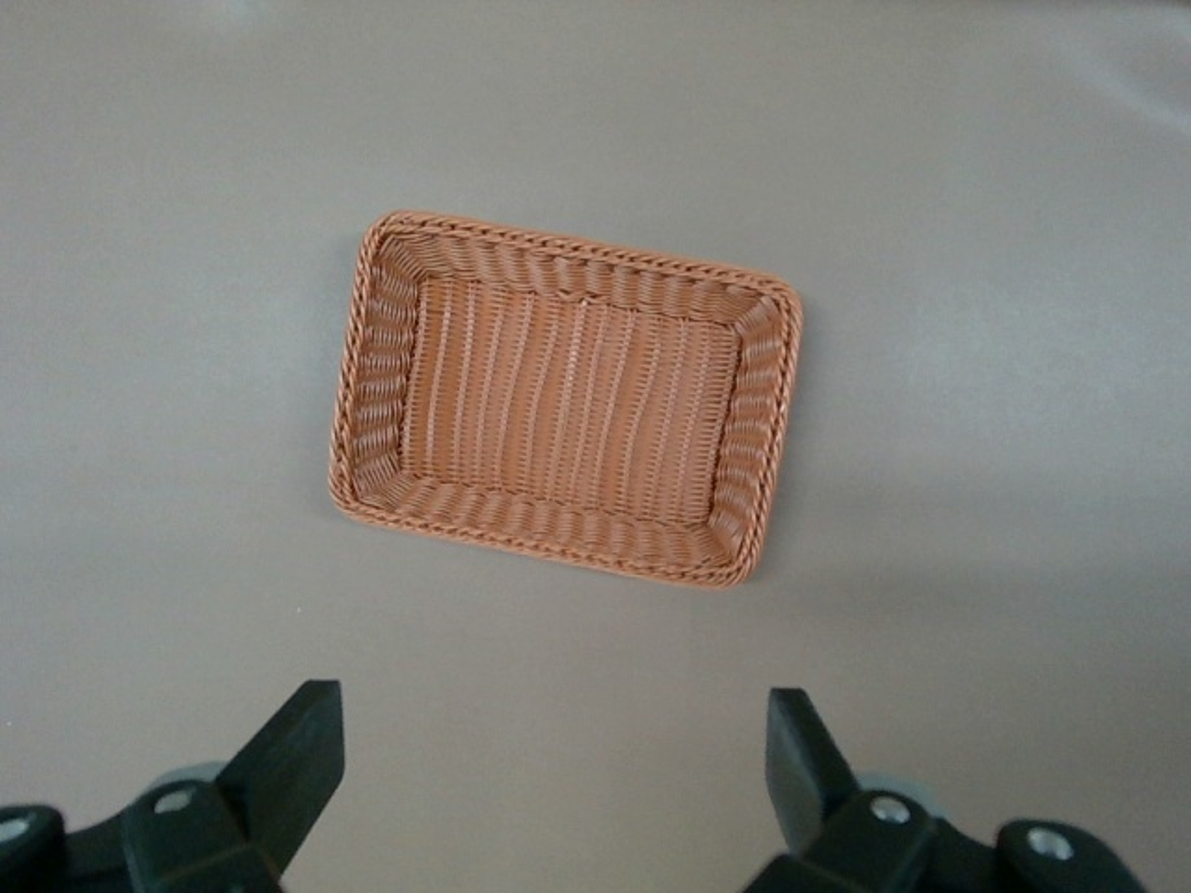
**Question:** Need to know how long the brown basket is before moving on. Answer in centimeters. Roughly is fine. Tell me briefly.
**Answer:** It comes to about 34 centimeters.

